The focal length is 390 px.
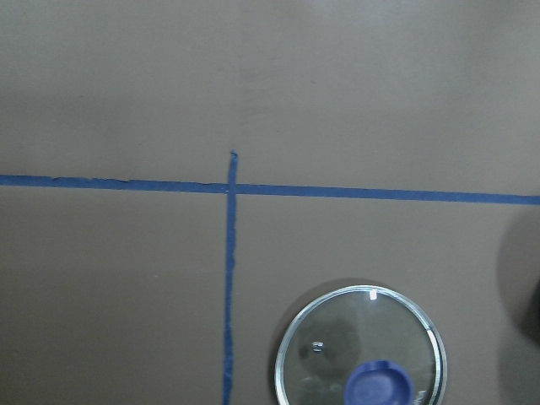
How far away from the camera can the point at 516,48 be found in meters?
0.42

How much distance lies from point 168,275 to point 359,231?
0.19m

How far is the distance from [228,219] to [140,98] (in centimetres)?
14.4

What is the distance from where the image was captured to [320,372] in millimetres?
393

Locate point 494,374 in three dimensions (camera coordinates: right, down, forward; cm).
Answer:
(23.7, 17.9, 41.3)

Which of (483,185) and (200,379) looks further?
(483,185)

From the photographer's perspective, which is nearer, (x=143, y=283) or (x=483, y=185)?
(x=143, y=283)

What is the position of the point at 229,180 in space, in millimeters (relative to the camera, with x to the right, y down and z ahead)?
(-41, -24, 386)

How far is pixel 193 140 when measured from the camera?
15.04 inches

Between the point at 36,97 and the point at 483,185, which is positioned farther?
the point at 483,185

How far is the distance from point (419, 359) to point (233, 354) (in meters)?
0.19

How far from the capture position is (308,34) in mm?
394

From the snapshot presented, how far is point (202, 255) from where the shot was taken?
15.06 inches

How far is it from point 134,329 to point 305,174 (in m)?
0.22

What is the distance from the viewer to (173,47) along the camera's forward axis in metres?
0.38

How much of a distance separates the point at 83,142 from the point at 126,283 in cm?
14.0

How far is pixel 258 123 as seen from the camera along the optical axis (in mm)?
389

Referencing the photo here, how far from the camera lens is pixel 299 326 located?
392mm

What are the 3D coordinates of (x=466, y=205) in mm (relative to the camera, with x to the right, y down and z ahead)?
(205, 1, 412)

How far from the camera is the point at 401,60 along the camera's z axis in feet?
1.33

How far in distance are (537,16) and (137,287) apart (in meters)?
0.51
